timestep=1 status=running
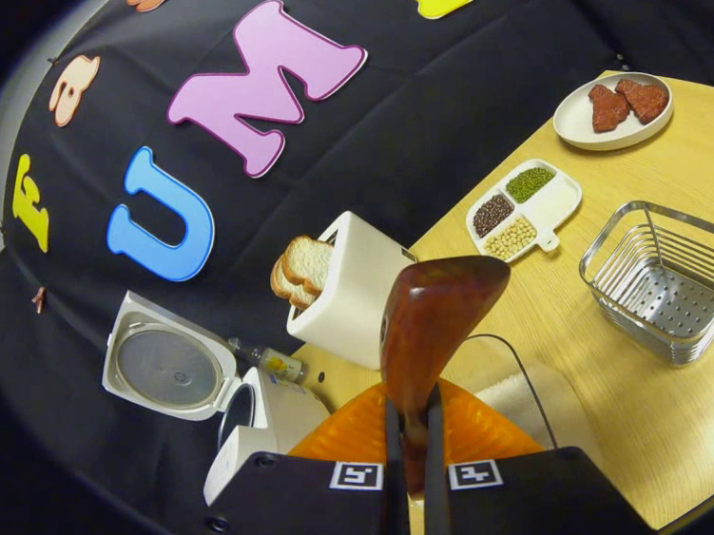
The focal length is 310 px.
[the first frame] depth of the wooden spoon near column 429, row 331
Depth: 3.3 inches.
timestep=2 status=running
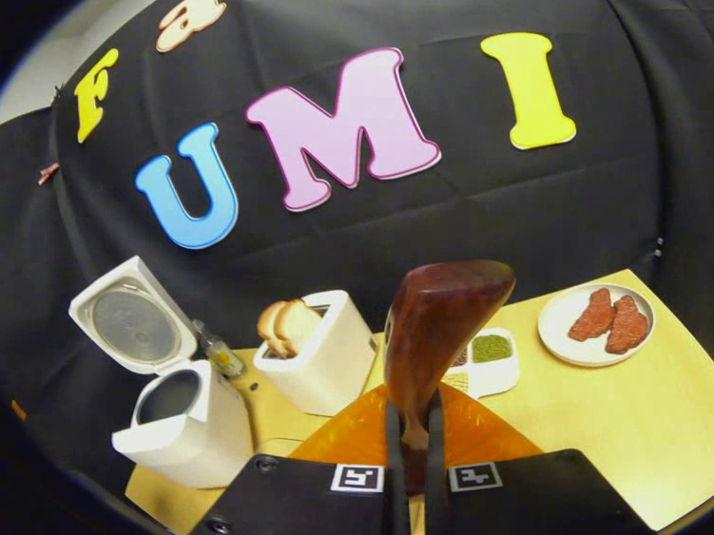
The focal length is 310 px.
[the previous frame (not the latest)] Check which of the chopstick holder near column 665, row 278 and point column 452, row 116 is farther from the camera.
Point column 452, row 116 is further away.
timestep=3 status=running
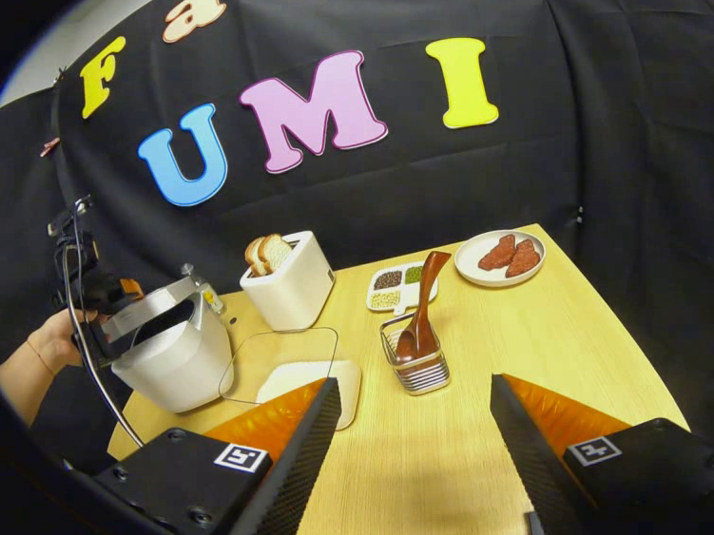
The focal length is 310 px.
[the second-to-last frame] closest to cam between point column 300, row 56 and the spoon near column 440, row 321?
The spoon near column 440, row 321, by the look of it.
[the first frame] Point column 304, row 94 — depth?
I'd estimate 19.8 inches.
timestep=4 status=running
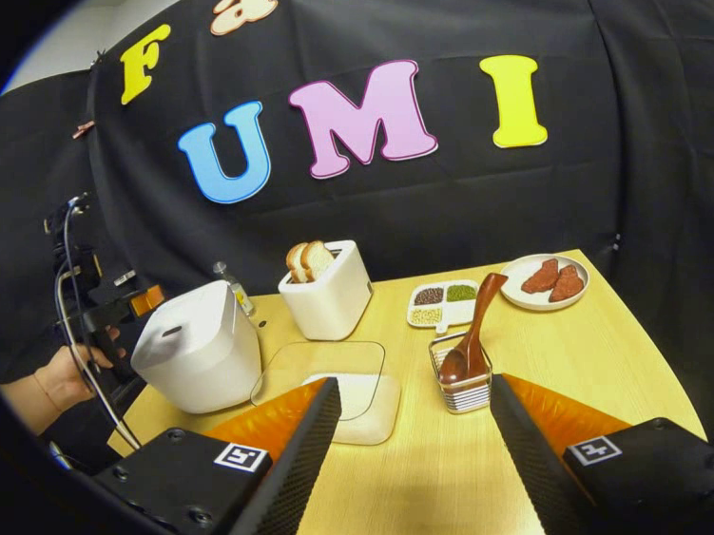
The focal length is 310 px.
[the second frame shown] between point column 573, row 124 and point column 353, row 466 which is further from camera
Point column 573, row 124 lies farther out.
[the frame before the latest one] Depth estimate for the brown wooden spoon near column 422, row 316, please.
Close to 16.3 inches.
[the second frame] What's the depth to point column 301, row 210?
About 26.7 inches from the camera.
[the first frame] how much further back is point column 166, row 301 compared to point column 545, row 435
21.6 inches more distance.
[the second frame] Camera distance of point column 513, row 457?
Estimated at 2.6 inches.
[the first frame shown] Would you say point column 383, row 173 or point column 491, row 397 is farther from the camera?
Farther: point column 383, row 173
